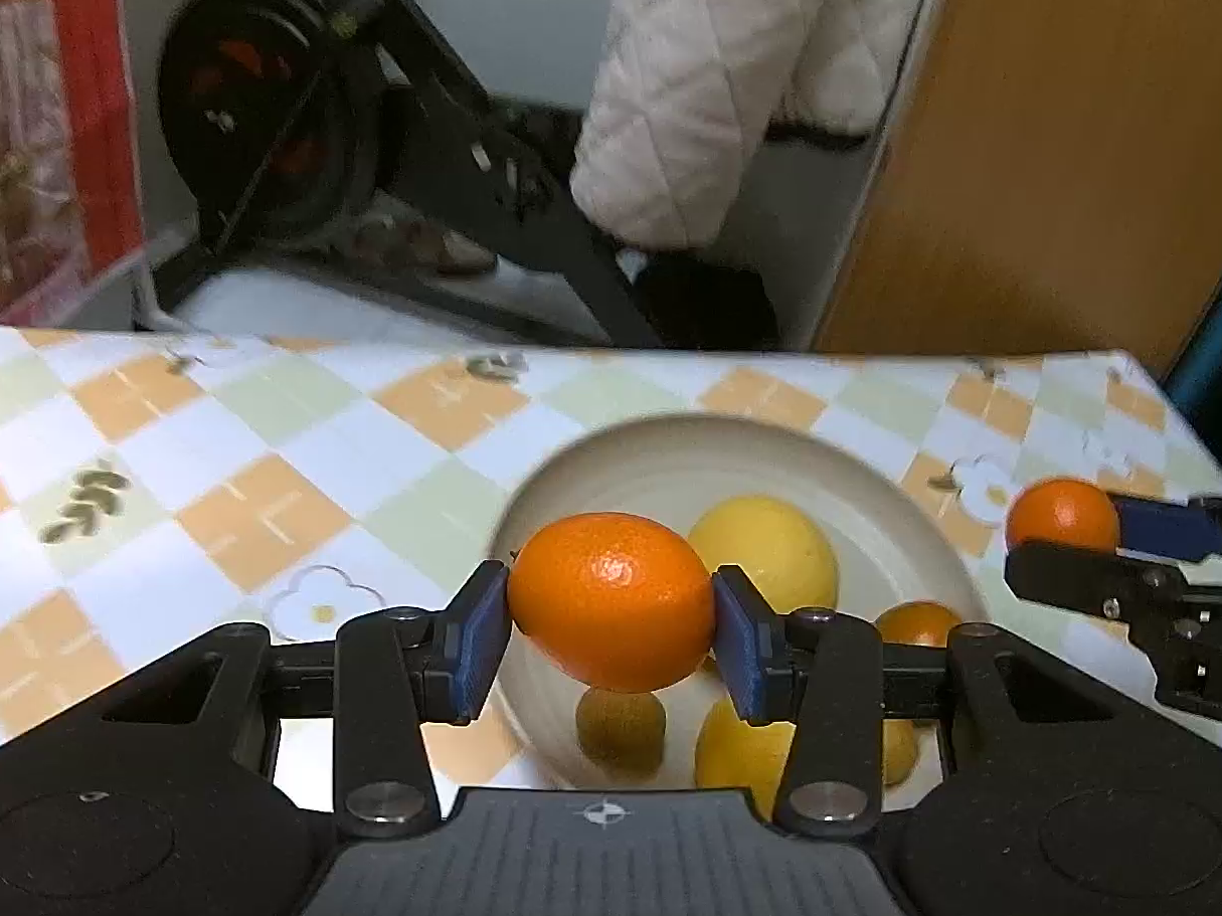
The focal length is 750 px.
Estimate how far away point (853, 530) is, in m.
0.312
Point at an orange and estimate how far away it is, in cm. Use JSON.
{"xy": [609, 595], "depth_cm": 13.9}
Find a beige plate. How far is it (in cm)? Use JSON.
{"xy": [665, 469], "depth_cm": 31.6}
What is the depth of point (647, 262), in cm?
125.9
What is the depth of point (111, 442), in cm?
28.8
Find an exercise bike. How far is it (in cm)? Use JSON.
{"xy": [313, 92], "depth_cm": 94.8}
